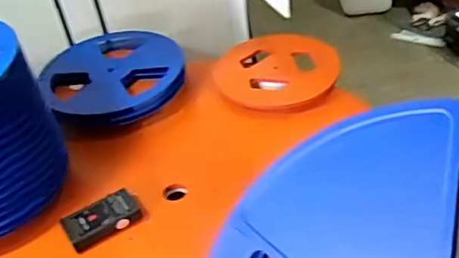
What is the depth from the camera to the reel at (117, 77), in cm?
126.5
